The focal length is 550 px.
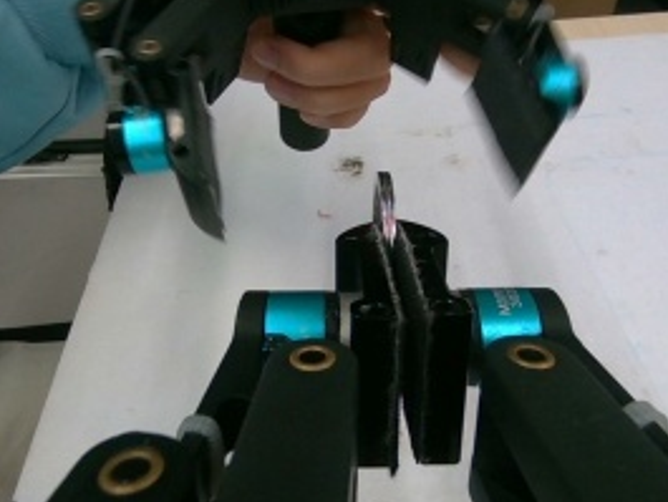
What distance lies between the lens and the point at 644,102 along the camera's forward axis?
441 millimetres

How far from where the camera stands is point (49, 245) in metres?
1.310

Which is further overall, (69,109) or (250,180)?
(250,180)

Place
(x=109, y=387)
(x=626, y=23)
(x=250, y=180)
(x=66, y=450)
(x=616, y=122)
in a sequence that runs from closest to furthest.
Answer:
(x=66, y=450)
(x=109, y=387)
(x=250, y=180)
(x=616, y=122)
(x=626, y=23)

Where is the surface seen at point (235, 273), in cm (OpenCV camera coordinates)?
(-5.9, 1.4, 33.0)

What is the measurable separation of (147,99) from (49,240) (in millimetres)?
1356

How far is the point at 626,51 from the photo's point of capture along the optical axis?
505 mm

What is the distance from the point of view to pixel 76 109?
31.7cm

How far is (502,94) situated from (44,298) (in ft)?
4.083

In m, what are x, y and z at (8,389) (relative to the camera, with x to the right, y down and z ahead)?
(-0.266, 0.114, 0.444)

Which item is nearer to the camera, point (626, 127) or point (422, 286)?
point (422, 286)

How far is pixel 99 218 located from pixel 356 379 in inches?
56.64

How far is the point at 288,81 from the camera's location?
0.699 feet

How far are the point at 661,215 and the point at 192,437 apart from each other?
365mm

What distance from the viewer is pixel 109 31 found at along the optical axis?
149mm

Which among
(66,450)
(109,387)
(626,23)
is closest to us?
(66,450)

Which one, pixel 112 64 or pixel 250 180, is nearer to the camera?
pixel 112 64

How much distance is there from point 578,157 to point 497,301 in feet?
1.148

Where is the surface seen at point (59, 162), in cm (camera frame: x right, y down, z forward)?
(-78.4, -25.1, 154.9)

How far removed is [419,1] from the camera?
16.5cm

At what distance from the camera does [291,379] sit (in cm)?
6.6

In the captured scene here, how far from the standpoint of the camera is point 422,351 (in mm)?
83

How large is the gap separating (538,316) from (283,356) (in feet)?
0.132
